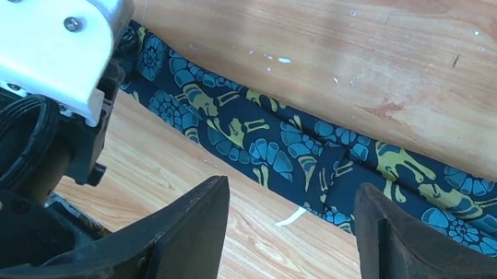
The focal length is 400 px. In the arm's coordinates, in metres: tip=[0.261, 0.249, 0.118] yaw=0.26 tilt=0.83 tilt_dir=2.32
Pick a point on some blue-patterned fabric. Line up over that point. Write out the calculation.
Blue-patterned fabric: at (307, 158)
Spot straight below the gripper: (369, 145)
Gap right in the picture ≈ -0.038 m
Gap up in the picture ≈ -0.011 m
Picture right, in the arm's axes = (cos(yaw), sin(yaw)) = (cos(0.26), sin(0.26)) = (0.966, 0.257)
Picture up, in the arm's axes = (-sin(yaw), cos(yaw)) = (-0.257, 0.966)
Move = gap right × picture right + gap up × picture up = -0.038 × (0.966, 0.257) + (-0.011) × (-0.257, 0.966) = (-0.034, -0.020) m
Target = tip + move = (0.261, 0.249) + (-0.034, -0.020) = (0.227, 0.229) m
Length of the move = √((-0.034)² + (-0.020)²) = 0.039 m
Lined up before moving (within 0.02 m)? 0.039 ≥ 0.02, so no
